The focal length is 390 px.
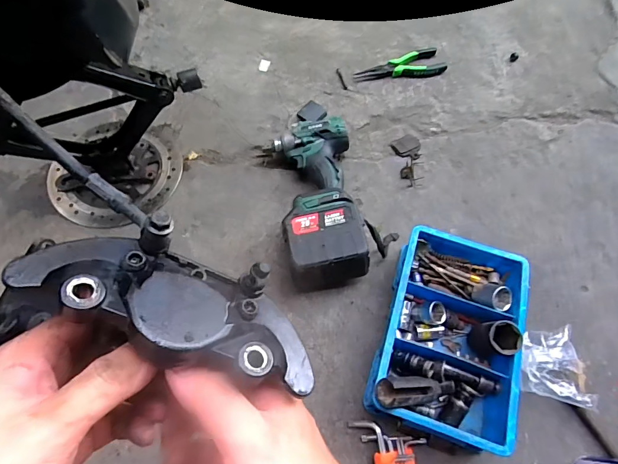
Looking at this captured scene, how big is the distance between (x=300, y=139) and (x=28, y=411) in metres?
0.551

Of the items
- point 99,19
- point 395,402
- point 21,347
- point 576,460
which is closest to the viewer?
point 21,347

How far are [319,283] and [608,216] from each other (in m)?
0.500

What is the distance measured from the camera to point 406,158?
0.690m

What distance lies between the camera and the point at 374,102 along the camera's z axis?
2.458 feet

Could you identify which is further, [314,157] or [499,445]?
[314,157]

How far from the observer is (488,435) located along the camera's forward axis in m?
0.491

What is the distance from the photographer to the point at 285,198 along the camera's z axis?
654mm

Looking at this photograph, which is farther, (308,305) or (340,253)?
(308,305)

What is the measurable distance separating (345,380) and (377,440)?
83 mm

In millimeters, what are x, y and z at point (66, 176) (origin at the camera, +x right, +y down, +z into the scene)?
(-394, -91, 636)

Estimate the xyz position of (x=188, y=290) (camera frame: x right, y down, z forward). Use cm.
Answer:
(-6.0, 2.9, 19.6)

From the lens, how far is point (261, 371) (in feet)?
0.620

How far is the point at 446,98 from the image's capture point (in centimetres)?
77.4

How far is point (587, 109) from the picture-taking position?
76.5 centimetres

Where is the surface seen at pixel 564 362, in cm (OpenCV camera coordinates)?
(33.9, 17.3, 52.1)

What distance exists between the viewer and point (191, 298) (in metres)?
0.194

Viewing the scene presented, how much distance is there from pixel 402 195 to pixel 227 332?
53.0cm

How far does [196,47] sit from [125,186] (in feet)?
1.125

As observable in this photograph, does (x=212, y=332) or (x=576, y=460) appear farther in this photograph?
(x=576, y=460)

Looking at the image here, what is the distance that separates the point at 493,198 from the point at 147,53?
2.324ft

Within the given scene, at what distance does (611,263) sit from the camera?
2.051ft

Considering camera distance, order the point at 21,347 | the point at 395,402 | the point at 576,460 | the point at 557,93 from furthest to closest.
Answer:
the point at 557,93 → the point at 576,460 → the point at 395,402 → the point at 21,347
